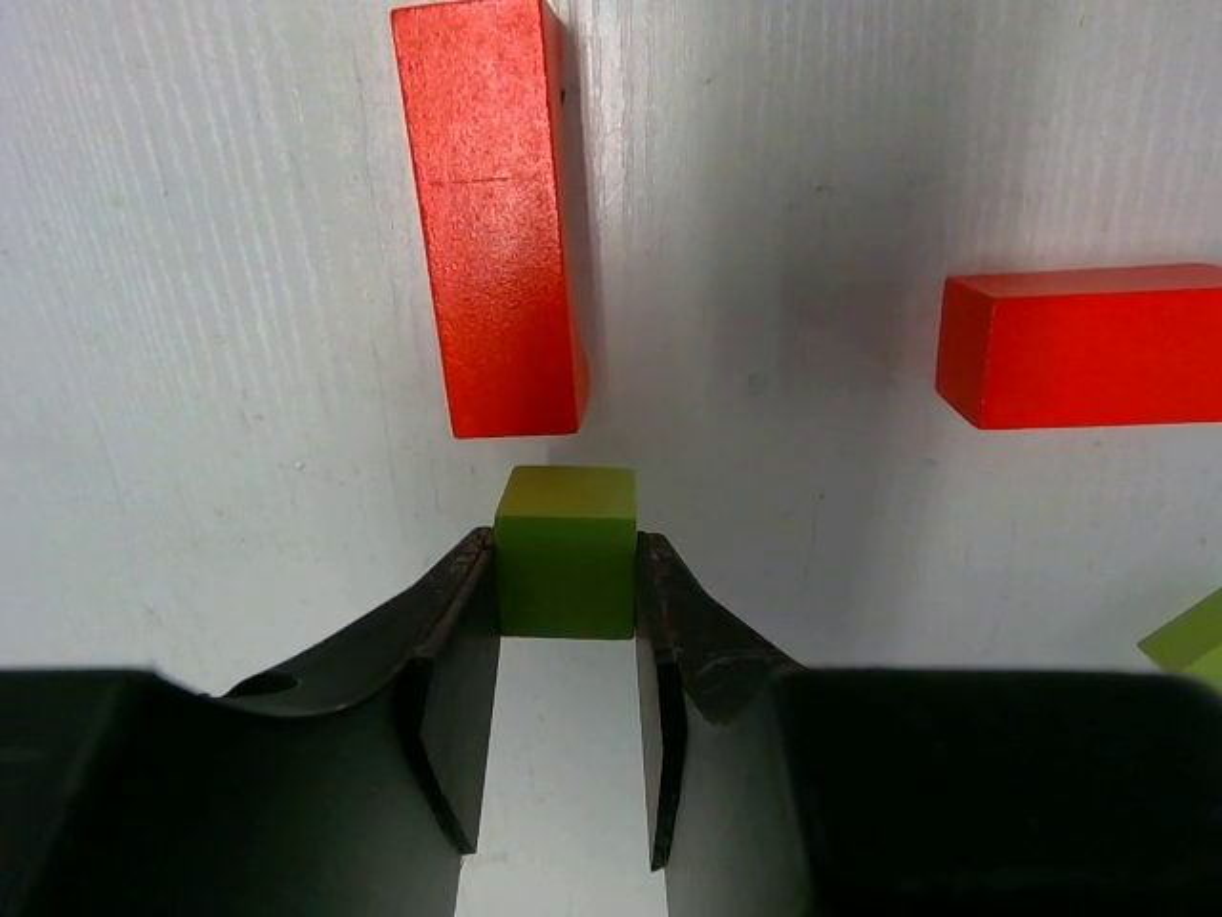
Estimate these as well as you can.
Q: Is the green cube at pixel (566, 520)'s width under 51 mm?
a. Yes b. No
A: a. Yes
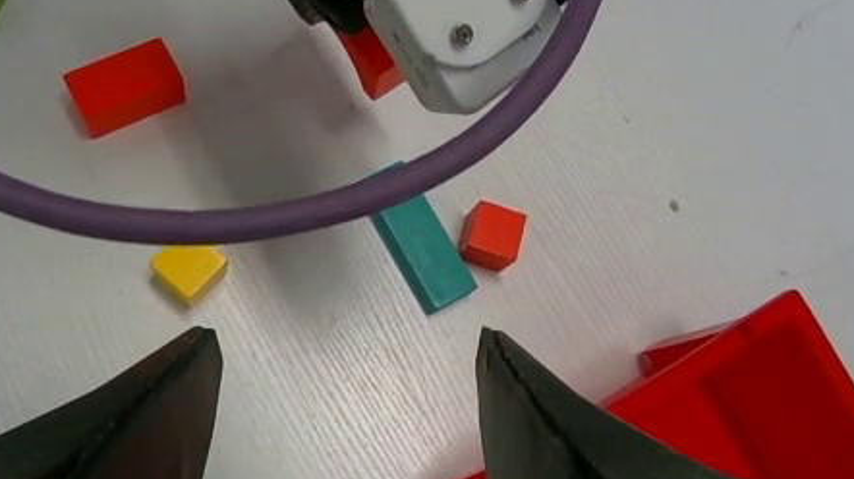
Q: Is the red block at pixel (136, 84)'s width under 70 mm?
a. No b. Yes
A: b. Yes
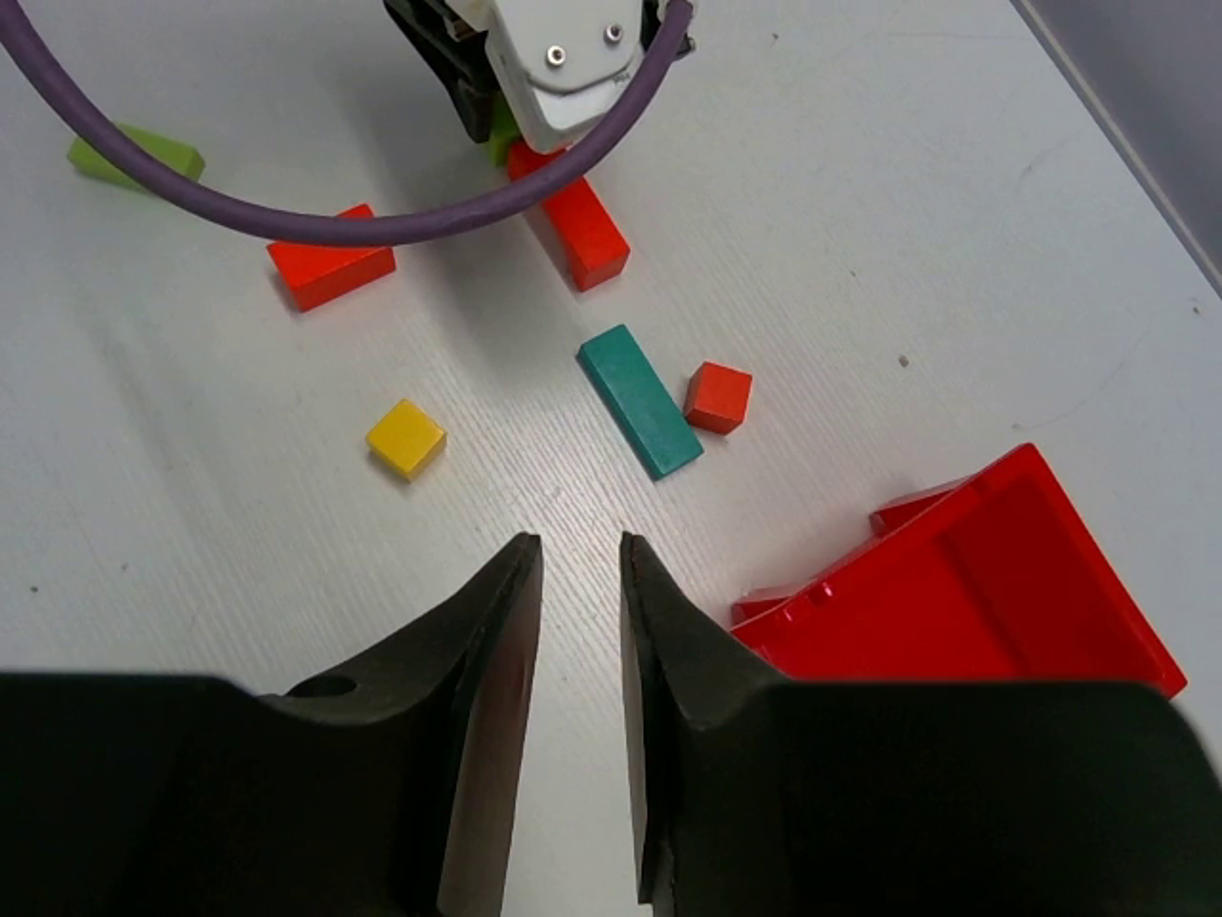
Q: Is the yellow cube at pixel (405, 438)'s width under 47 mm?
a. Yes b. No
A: a. Yes
